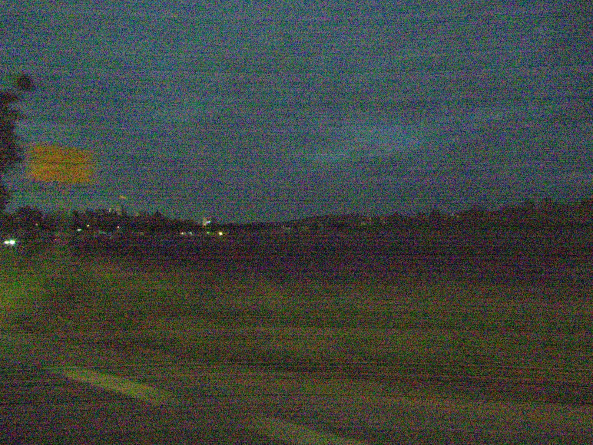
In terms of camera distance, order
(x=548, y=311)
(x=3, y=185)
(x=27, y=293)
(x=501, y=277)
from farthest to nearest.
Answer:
1. (x=3, y=185)
2. (x=501, y=277)
3. (x=548, y=311)
4. (x=27, y=293)

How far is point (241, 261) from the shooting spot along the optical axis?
26.9 meters

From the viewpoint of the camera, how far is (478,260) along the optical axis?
791 inches

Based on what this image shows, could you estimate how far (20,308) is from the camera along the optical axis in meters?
5.76

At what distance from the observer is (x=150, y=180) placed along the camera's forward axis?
7119mm

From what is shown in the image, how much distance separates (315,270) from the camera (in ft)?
63.1

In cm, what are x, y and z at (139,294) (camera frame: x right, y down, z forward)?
(-226, 100, 524)

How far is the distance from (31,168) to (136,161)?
1.67m

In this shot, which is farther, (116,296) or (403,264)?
(403,264)

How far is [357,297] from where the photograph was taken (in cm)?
1096

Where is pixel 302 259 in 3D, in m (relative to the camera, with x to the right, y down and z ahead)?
(0.47, 2.69, 27.47)

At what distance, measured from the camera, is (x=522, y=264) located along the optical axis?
58.0ft

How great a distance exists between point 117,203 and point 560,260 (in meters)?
20.5

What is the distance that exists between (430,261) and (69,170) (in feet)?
62.5

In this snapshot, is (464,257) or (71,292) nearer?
(71,292)

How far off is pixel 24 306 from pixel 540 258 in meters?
23.1

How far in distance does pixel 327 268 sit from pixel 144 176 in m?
14.3

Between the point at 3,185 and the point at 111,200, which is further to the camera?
the point at 3,185

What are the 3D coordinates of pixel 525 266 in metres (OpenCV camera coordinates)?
(10.93, 2.02, 17.24)

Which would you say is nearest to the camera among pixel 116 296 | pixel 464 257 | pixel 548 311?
pixel 116 296

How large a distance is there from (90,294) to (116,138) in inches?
115

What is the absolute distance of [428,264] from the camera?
20.3m

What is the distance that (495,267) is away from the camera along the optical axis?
17.1 metres
